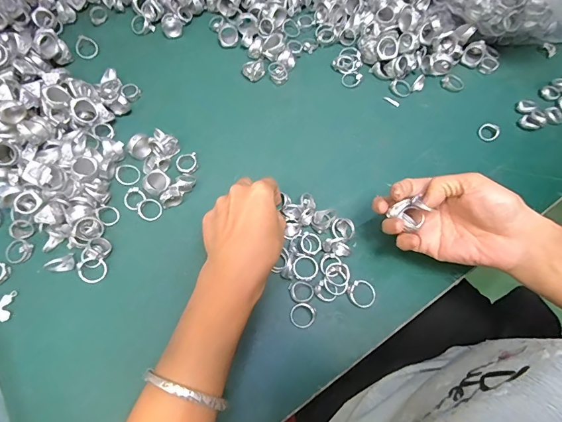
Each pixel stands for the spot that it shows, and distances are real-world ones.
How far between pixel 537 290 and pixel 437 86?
0.267 m

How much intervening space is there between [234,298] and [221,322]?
0.062ft

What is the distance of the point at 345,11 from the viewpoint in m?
0.491

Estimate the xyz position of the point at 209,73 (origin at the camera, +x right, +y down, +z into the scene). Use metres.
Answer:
(-0.089, -0.170, 0.462)

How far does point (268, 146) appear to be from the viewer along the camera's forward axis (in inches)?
16.48

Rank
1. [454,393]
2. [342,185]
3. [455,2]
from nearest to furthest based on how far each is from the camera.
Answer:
1. [454,393]
2. [342,185]
3. [455,2]

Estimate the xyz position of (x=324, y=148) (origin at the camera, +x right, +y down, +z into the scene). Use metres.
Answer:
(0.050, -0.072, 0.426)

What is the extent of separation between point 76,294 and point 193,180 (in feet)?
0.512

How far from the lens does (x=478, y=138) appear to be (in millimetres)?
431

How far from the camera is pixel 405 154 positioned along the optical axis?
422 mm

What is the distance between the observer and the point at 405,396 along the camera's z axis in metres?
0.376

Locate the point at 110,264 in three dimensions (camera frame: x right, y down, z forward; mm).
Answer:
(-165, 52, 359)

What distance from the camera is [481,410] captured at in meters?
0.221

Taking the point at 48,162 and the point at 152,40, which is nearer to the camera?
the point at 48,162

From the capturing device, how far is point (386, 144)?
0.426 m

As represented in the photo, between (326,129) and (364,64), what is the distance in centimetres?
11.1

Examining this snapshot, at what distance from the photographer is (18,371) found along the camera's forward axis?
31.3 centimetres

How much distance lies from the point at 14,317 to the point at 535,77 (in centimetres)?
63.6

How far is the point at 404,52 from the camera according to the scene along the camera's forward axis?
450mm

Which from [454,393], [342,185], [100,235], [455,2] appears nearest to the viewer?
[454,393]

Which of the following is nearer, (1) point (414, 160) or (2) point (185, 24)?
(1) point (414, 160)

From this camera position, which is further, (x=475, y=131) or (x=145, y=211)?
(x=475, y=131)

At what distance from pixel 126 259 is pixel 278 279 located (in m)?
0.150
